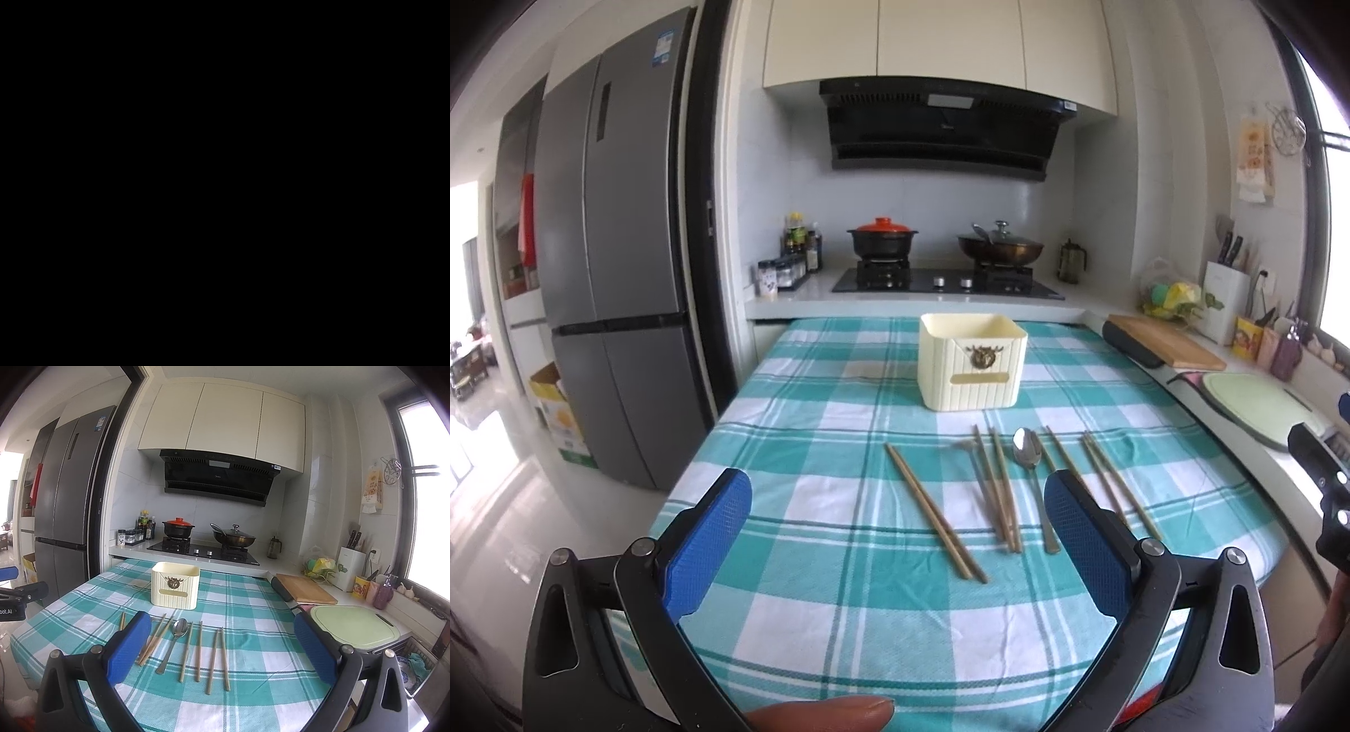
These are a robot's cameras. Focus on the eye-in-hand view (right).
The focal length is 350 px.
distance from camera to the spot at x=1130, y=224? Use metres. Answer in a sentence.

The spot at x=1130, y=224 appears at a camera distance of 0.934 m.

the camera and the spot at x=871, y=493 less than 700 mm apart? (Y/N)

Y

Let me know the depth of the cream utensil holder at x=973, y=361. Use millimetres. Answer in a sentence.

Measured from the camera, the cream utensil holder at x=973, y=361 is 514 mm away.

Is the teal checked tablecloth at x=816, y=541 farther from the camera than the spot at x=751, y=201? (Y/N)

N

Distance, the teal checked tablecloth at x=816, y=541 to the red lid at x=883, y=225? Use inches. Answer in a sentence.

From the teal checked tablecloth at x=816, y=541 to the red lid at x=883, y=225 it is 40.8 in.

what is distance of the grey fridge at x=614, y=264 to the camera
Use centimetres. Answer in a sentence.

The depth of the grey fridge at x=614, y=264 is 80.3 cm.

